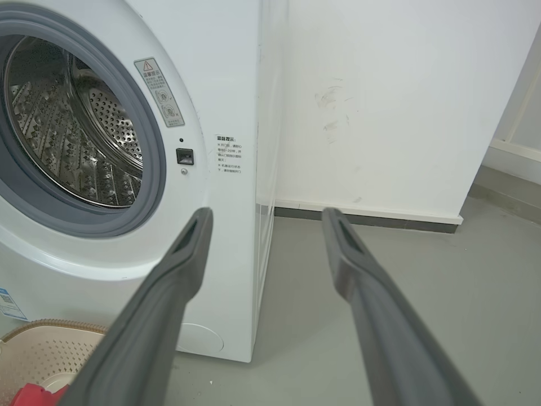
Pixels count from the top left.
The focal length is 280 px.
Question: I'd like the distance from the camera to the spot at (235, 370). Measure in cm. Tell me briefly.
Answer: Roughly 61.0 cm from the viewpoint.

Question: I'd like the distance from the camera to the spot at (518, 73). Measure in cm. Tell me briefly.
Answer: Roughly 78.6 cm from the viewpoint.

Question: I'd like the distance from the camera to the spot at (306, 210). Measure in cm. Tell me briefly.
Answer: Roughly 110.2 cm from the viewpoint.

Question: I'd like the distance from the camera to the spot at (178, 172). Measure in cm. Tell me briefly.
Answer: Roughly 39.0 cm from the viewpoint.

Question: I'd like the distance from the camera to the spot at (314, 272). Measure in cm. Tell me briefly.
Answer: Roughly 87.3 cm from the viewpoint.

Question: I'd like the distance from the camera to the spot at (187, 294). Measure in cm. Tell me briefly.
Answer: Roughly 8.3 cm from the viewpoint.

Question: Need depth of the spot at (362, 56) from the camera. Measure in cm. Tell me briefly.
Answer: Approximately 81.6 cm.

